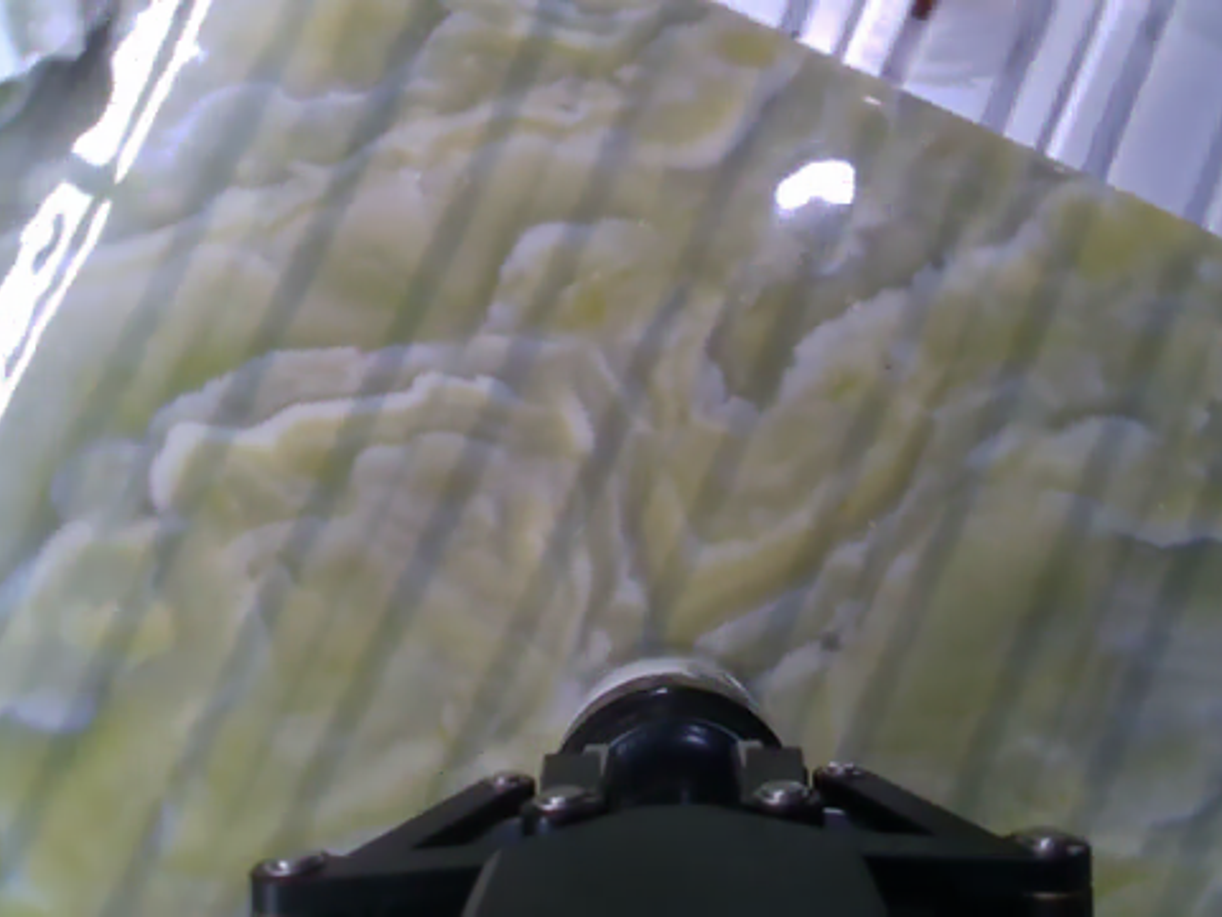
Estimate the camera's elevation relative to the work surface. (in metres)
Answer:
0.394 metres
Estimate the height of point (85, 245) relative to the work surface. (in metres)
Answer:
0.000 metres
